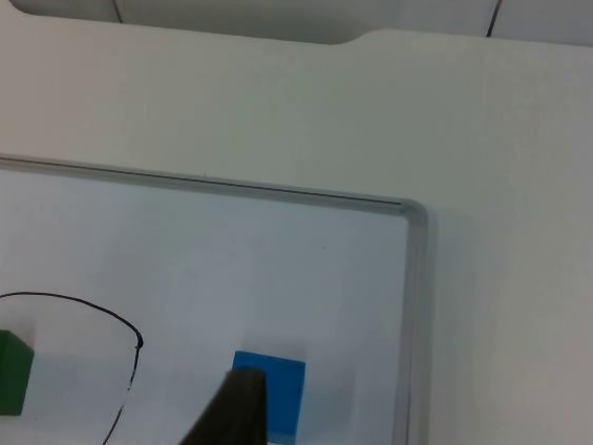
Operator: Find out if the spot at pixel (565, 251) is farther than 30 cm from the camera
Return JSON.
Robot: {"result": true}
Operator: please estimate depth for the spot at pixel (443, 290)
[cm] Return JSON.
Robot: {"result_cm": 51.6}
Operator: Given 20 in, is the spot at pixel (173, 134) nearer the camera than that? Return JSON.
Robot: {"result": false}
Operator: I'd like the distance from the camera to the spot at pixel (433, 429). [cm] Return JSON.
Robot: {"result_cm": 46.1}
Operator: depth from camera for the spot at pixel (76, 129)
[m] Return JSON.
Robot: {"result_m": 0.610}
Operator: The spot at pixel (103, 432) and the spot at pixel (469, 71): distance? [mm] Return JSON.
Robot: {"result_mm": 463}
